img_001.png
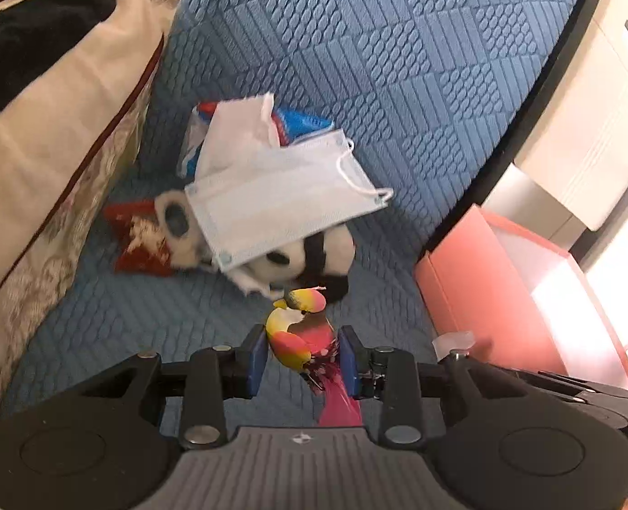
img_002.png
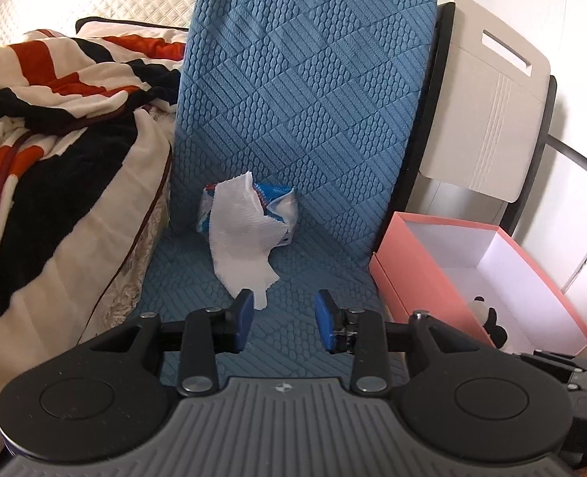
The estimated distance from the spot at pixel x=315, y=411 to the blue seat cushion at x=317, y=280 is 40.9 centimetres.
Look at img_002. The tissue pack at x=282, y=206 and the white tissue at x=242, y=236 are 8.4 centimetres apart.
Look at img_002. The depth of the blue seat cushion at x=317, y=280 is 46.0 centimetres.
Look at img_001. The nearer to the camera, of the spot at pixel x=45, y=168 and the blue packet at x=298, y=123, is the spot at pixel x=45, y=168.
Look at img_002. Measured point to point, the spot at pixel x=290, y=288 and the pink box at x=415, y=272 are 18.3 centimetres apart.
